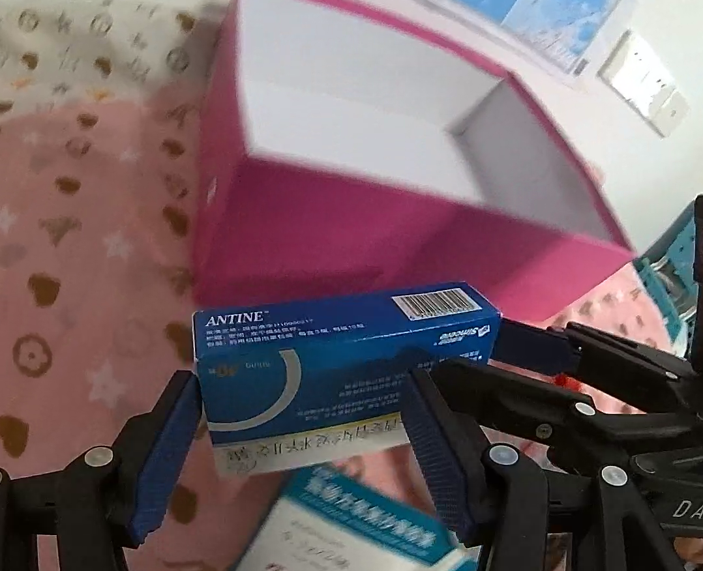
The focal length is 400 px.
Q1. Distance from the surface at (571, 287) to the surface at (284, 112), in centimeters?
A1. 27.0 centimeters

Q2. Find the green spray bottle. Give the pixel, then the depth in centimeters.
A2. No green spray bottle visible

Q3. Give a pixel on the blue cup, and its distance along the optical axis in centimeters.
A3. Not in this picture

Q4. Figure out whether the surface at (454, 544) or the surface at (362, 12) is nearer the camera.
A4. The surface at (454, 544)

